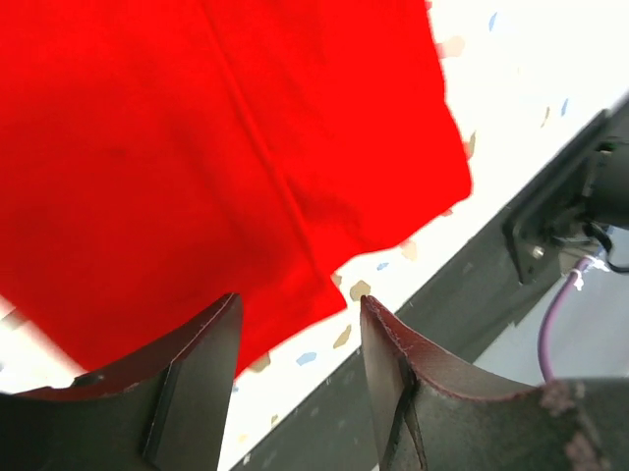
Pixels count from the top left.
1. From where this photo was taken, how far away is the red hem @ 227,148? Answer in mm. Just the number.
150
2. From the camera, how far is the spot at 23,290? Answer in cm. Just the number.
13.3
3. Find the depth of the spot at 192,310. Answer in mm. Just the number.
169
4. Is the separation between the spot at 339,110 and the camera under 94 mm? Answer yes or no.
No.
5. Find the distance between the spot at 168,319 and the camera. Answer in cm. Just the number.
16.4
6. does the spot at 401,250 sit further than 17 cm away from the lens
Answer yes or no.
Yes.
